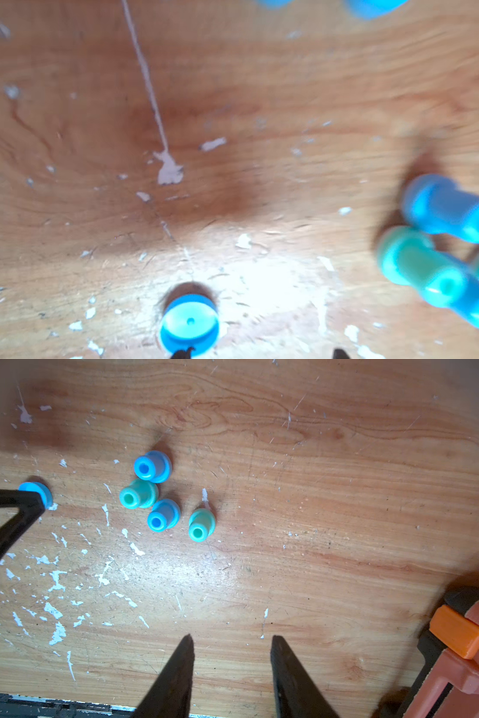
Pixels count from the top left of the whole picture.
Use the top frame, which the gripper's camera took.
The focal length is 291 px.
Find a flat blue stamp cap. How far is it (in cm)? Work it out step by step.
Location: (189, 325)
Endpoints: (160, 320), (219, 328)
Apparent size = √((219 − 160)² + (328 − 320)²) = 60 px
Real size ≈ 2.7 cm
Depth = focal length × real size / apparent size = 291 × 2.7 / 60 = 13.1 cm
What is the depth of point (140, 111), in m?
0.111
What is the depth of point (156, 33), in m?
0.107
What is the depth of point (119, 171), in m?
0.115
